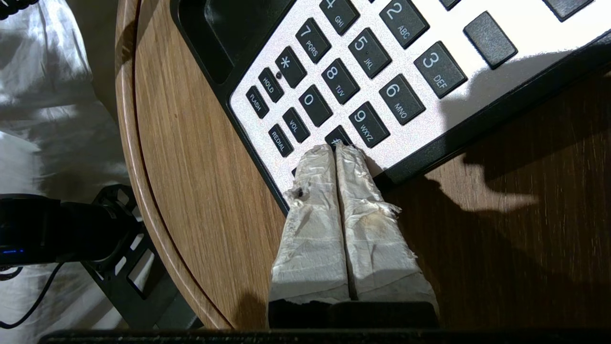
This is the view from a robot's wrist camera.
What is the longest dimension of the keys (centimetres)? Format: JSON
=> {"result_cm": 1.5}
distance from camera to the keys (centimetres)? Format: JSON
=> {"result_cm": 10.7}
